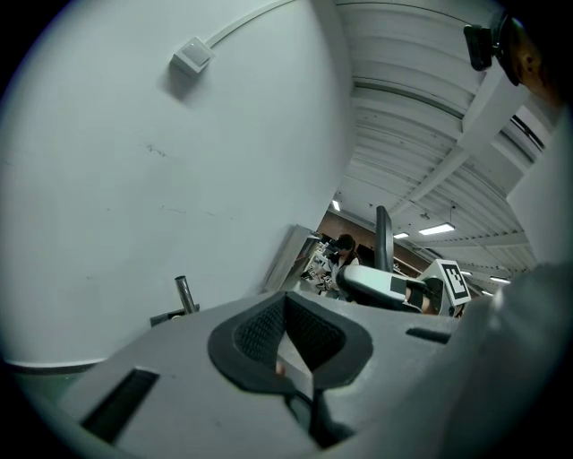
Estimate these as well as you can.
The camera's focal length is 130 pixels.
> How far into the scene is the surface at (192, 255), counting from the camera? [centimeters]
48.8 centimeters
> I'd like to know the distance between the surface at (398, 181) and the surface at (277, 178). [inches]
105.6 inches
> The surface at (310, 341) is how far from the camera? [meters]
0.075 meters
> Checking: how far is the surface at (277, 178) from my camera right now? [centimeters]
73.8 centimeters
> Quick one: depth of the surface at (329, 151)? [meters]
1.136 meters
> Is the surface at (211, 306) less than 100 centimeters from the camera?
yes
